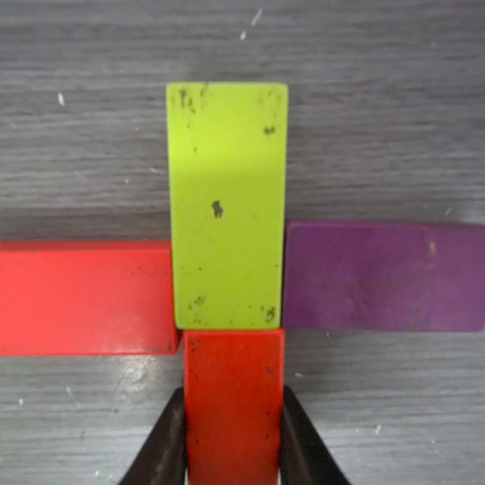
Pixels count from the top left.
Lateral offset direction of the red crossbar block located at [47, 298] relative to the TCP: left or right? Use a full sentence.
With respect to the fingers, the red crossbar block located at [47, 298] is located on the left.
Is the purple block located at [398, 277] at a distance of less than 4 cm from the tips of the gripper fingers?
no
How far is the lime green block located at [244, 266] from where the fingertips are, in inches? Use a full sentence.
From the fingertips, the distance to the lime green block located at [244, 266] comes to 2.0 in.
